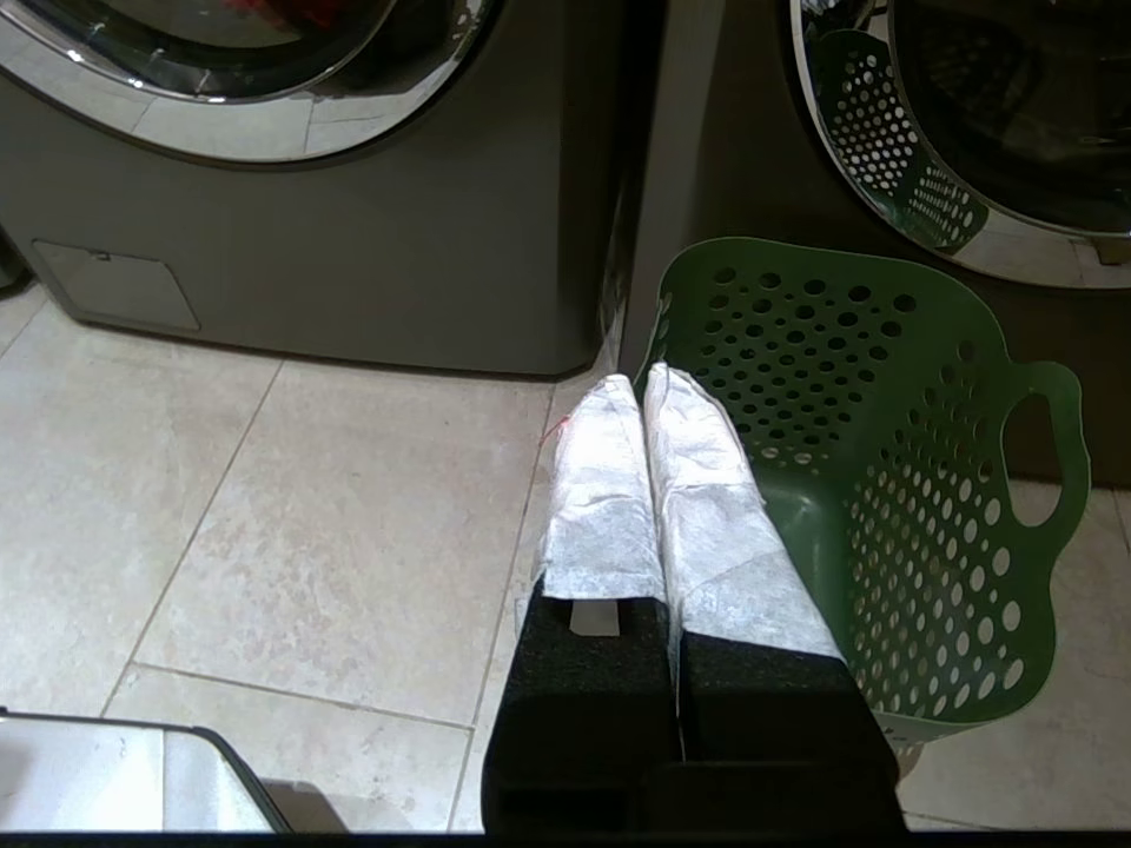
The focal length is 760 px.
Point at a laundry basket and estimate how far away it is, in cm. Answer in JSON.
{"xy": [839, 345], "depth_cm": 70.5}
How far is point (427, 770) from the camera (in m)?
0.680
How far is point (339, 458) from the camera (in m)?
0.863
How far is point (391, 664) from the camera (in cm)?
73.2
